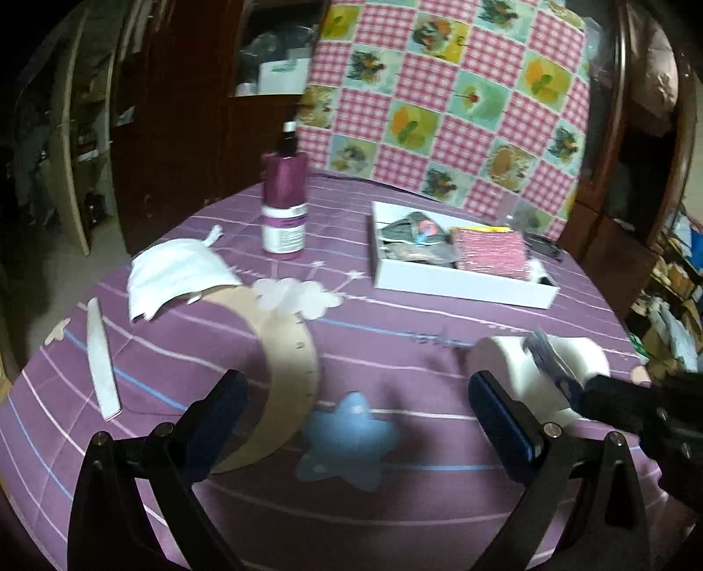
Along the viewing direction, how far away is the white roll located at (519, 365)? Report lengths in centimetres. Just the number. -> 16.1
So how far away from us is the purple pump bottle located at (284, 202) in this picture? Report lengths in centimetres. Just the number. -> 28.6
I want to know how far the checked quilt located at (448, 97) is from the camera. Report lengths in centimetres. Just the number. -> 45.1
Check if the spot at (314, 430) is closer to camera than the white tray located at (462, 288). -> Yep
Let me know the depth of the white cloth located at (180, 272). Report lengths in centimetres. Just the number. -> 24.9
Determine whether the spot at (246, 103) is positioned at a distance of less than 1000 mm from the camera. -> Yep
